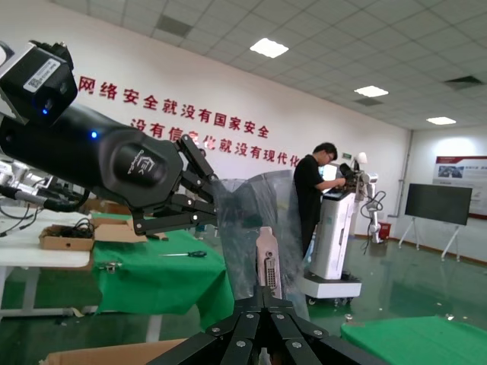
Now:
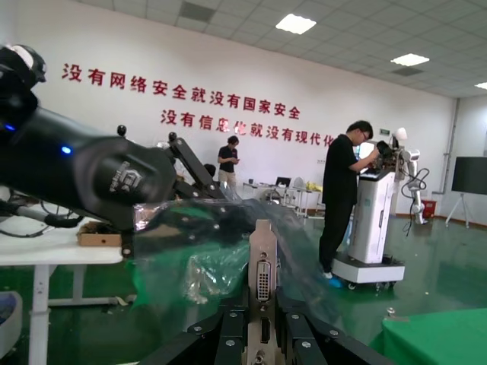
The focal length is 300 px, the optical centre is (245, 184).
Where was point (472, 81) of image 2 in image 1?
[424, 116]
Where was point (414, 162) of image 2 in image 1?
[372, 184]
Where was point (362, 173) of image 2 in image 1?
[325, 193]
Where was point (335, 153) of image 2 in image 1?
[302, 171]
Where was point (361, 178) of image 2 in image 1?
[324, 197]
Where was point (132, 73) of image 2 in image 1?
[102, 79]
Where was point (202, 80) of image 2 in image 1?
[175, 93]
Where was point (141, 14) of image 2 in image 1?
[117, 21]
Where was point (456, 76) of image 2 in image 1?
[411, 110]
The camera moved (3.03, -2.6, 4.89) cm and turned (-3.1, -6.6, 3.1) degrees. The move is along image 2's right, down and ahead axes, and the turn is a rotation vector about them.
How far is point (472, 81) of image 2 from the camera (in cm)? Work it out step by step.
In image 1: (424, 116)
Lens distortion: small
With the camera's turn undone = (424, 116) rotated by (3.1, 6.6, -3.1) degrees = (473, 81)
Disparity in x = 473 - 472 = 1 px, too small to triangulate
Depth ≈ 665.2 cm
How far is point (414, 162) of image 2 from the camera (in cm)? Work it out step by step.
In image 1: (372, 184)
Lens distortion: small
With the camera's turn undone = (372, 184) rotated by (3.1, 6.6, -3.1) degrees = (415, 159)
Disparity in y = 159 - 162 = -3 px, too small to triangulate
Depth ≈ 277.9 cm
